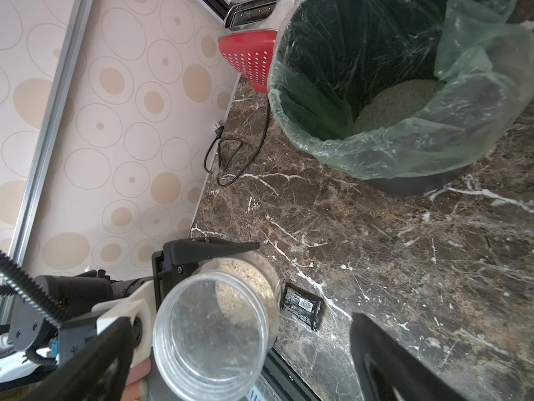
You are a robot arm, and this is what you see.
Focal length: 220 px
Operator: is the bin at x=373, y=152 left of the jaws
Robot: Nope
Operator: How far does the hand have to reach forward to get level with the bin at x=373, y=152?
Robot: 11 centimetres
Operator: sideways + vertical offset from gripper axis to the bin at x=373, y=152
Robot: Right: 10 centimetres, up: 4 centimetres
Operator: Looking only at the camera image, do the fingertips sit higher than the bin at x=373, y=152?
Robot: Nope
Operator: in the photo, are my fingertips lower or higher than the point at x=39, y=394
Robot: Higher
